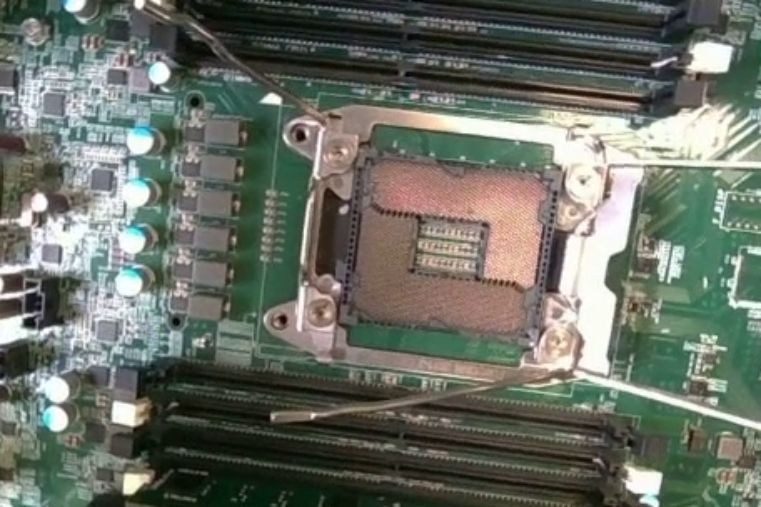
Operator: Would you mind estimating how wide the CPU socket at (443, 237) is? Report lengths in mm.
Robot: 59 mm
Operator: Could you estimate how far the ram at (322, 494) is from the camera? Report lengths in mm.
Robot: 197 mm
